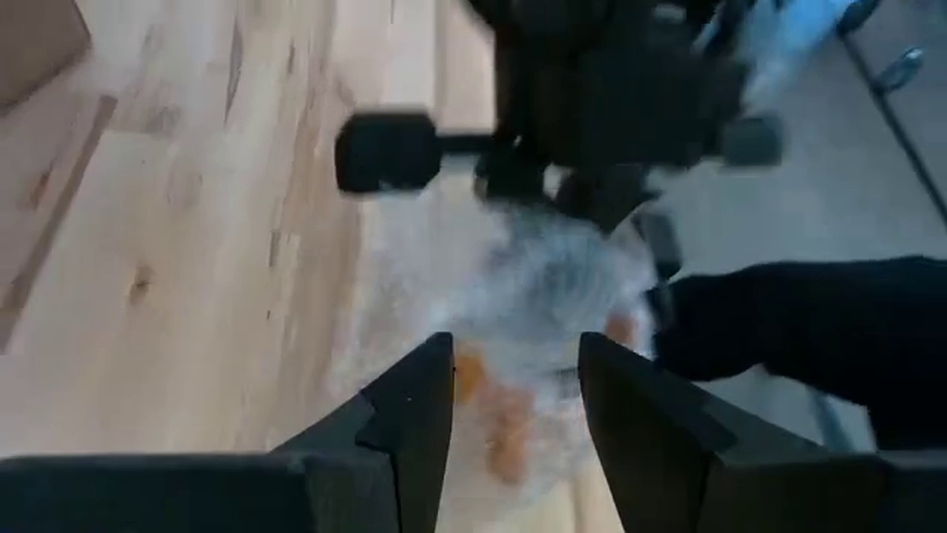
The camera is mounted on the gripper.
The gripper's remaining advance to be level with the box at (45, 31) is 24.4cm.
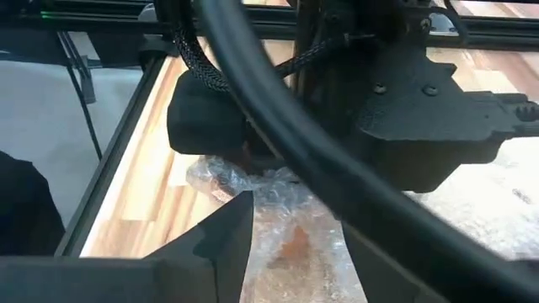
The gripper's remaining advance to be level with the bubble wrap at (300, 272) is 7.6cm.
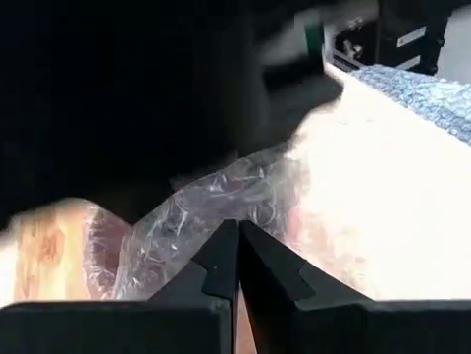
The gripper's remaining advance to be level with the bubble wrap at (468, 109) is 16.8cm.
